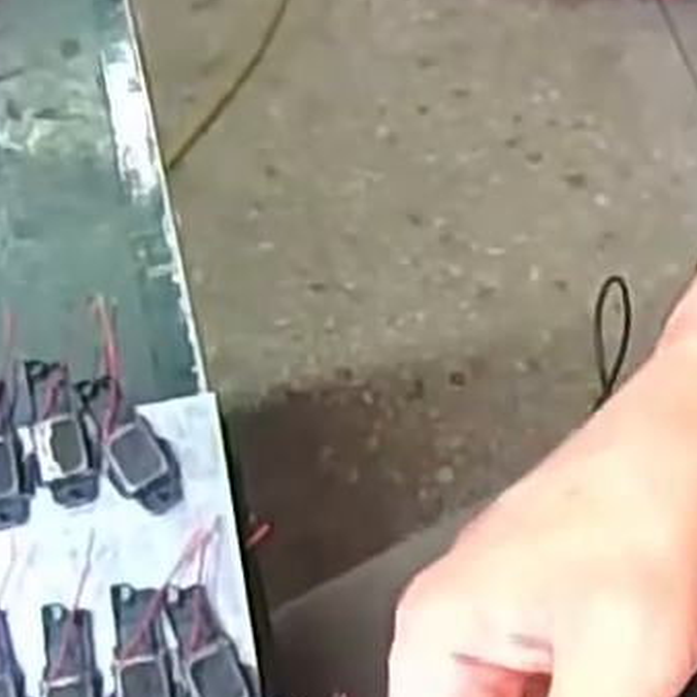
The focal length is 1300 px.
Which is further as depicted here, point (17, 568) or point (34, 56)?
point (34, 56)

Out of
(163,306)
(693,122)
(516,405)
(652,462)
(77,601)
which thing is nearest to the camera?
(652,462)

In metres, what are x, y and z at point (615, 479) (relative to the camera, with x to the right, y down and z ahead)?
(0.054, 0.026, 0.262)

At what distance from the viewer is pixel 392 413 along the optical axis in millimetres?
1134

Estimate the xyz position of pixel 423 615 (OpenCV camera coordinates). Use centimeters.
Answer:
(1.5, 5.4, 26.5)

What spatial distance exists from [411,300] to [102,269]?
0.794 meters

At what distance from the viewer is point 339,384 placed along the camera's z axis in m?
1.146

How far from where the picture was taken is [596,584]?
249mm

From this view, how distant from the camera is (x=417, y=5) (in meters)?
1.269

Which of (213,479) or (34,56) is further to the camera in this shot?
(34,56)

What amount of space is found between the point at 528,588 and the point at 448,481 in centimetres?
83.8

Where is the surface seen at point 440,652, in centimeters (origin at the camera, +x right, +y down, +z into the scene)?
(1.8, 6.1, 26.2)

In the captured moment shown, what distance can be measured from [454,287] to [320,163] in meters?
0.185

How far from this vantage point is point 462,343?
1.152 meters

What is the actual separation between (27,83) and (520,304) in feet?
2.615

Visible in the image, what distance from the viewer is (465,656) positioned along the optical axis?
10.32 inches

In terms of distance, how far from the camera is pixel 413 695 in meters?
0.263

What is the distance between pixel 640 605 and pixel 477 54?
1.078m

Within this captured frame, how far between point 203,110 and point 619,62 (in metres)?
0.411

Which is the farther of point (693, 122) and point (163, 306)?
point (693, 122)

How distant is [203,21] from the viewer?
128.6 cm

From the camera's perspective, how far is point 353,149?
124.5cm

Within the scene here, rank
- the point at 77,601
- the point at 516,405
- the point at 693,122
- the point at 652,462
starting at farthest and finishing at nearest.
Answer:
1. the point at 693,122
2. the point at 516,405
3. the point at 77,601
4. the point at 652,462
